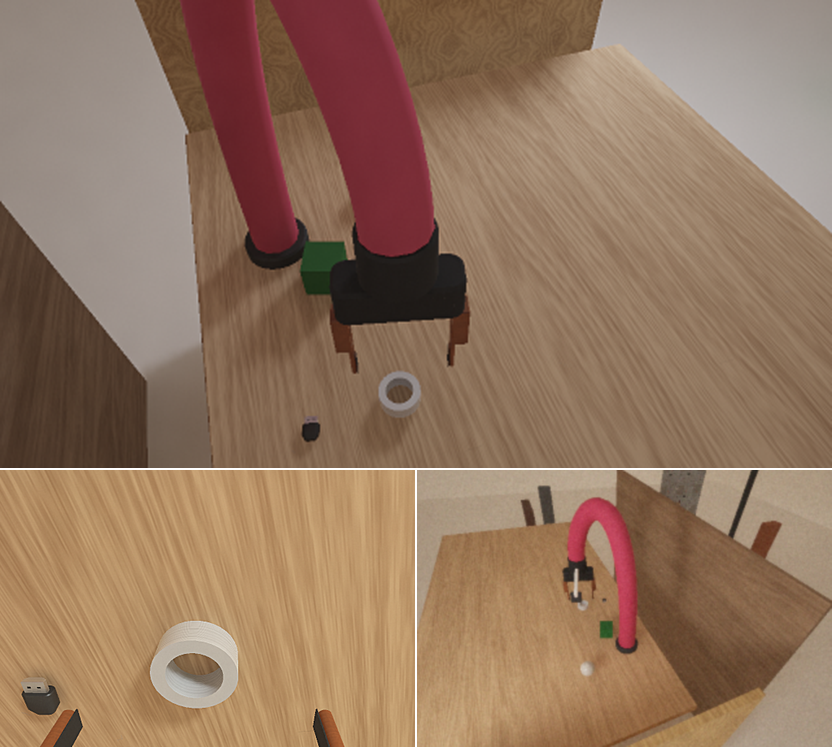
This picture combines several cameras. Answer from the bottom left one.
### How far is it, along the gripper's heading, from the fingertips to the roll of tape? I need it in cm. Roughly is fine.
5

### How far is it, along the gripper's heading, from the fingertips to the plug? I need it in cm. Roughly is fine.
5

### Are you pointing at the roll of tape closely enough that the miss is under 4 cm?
yes

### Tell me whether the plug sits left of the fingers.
yes

